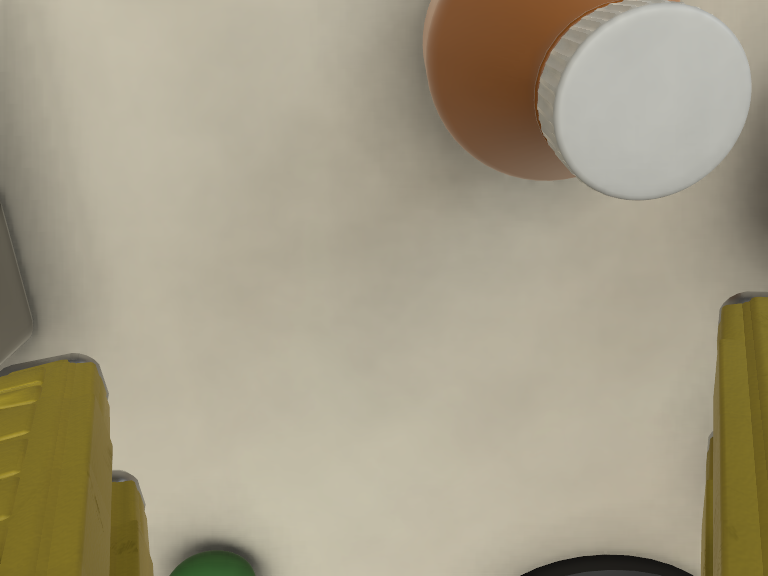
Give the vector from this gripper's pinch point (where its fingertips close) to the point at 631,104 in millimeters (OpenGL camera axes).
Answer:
(35, 56, 34)

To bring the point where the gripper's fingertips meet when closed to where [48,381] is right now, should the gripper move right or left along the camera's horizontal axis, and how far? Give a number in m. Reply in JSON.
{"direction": "left", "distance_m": 0.069}

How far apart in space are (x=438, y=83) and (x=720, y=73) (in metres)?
0.087

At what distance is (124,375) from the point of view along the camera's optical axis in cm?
31.2

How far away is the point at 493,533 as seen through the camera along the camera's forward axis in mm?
343

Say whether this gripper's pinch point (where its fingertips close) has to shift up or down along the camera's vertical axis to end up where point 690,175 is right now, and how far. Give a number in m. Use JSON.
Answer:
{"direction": "up", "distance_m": 0.045}

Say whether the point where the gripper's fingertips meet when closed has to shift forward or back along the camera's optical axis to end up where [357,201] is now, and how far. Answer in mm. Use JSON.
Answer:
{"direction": "forward", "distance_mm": 130}

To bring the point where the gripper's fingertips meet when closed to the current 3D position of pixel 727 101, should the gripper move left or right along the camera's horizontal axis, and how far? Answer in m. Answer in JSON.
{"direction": "right", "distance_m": 0.050}

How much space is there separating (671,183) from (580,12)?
0.044 metres

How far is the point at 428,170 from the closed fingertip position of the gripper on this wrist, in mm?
144

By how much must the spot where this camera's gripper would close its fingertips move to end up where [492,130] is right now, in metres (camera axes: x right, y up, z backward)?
(0.022, 0.066, -0.025)

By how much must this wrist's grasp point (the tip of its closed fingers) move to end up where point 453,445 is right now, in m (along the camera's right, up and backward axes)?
(0.028, -0.048, -0.177)

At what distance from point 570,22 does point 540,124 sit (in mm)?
19

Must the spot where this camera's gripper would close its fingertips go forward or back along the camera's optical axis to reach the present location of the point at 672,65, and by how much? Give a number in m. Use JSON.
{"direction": "back", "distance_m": 0.037}

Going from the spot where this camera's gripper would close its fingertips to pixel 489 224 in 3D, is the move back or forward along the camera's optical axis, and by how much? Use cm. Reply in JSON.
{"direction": "forward", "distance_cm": 13.2}

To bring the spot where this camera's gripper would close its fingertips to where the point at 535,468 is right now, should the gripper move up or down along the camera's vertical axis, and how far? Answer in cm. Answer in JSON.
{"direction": "down", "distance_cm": 6.0}

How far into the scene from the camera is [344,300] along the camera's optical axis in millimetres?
293

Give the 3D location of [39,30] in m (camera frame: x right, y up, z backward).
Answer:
(-0.128, 0.095, -0.252)

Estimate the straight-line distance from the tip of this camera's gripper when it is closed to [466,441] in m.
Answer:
0.185

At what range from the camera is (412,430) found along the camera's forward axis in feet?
1.047
